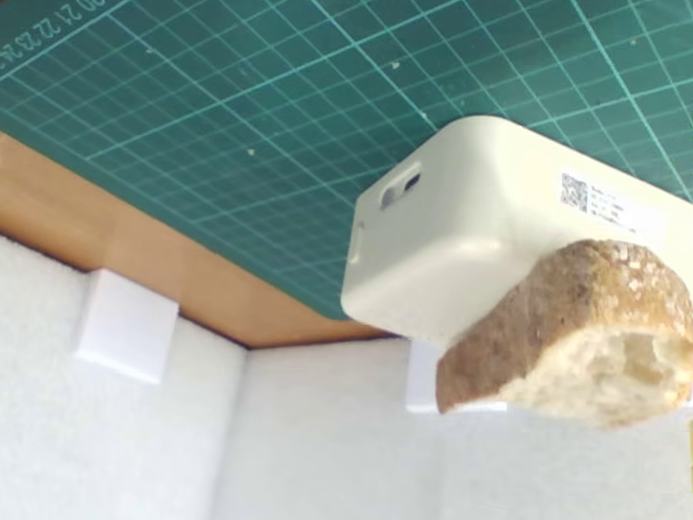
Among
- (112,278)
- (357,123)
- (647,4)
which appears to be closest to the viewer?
(647,4)

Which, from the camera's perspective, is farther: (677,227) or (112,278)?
(112,278)

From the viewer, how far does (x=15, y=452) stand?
0.468 meters

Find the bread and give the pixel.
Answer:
[578,340]

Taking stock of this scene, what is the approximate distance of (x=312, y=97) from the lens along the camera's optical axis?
30.1 cm

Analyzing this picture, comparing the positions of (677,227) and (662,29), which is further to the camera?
(677,227)

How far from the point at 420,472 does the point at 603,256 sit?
280 millimetres

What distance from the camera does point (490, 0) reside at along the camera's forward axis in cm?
24.3

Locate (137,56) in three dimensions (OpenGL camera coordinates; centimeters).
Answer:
(-8.6, 8.3, -29.5)

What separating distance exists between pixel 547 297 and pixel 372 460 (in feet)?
0.953

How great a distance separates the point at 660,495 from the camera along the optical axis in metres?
0.388

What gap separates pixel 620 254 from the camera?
0.818 ft

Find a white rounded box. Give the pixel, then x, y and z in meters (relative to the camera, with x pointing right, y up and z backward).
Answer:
(492, 216), at (0.056, 0.017, -0.277)

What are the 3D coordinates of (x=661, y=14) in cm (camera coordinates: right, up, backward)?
(10.0, 7.7, -23.7)

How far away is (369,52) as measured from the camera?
10.72 inches

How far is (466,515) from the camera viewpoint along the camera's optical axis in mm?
451

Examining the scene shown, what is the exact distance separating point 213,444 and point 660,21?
479 mm

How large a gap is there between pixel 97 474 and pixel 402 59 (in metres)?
0.391

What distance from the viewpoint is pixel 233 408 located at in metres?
0.620
